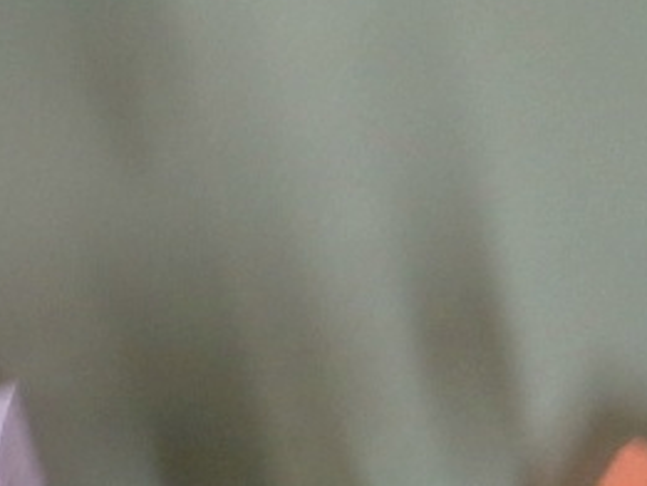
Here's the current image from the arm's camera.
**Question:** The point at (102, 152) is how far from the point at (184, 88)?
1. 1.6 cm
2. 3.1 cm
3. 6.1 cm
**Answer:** 2.

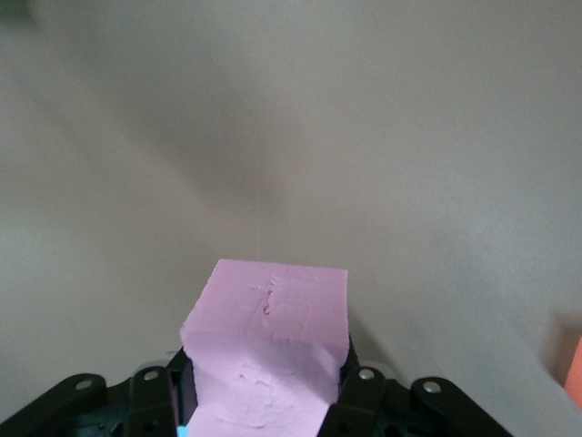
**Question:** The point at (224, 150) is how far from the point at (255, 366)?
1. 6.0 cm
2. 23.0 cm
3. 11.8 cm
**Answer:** 2.

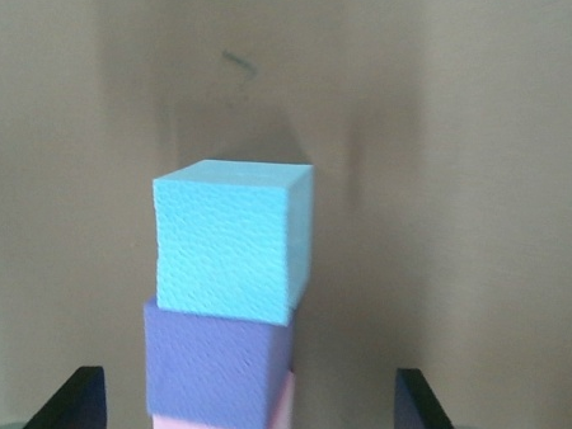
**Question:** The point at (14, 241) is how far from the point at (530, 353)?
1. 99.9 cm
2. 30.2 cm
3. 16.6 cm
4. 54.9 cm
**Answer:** 2.

